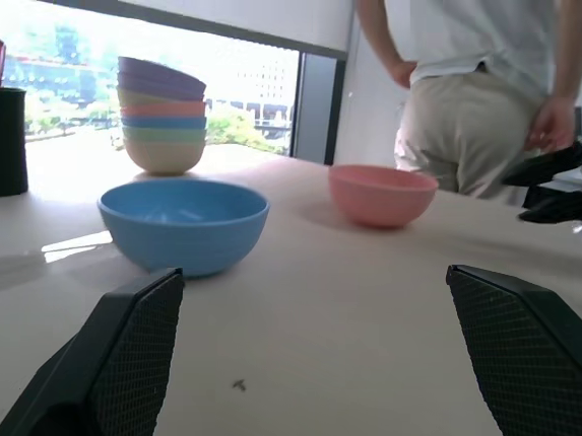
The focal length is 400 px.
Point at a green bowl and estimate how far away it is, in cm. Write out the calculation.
Pixel: (132, 134)
Opposite edges: (124, 133), (205, 136)
Size in pixels = sqrt((205 - 124)**2 + (136 - 133)**2) = 81 px
True size ~ 11.9 cm
Depth = focal length * true size / size in pixels = 400 * 11.9 / 81 = 58.8 cm
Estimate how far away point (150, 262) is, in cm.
27.6
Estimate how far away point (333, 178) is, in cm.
45.0
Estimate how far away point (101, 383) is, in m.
0.060
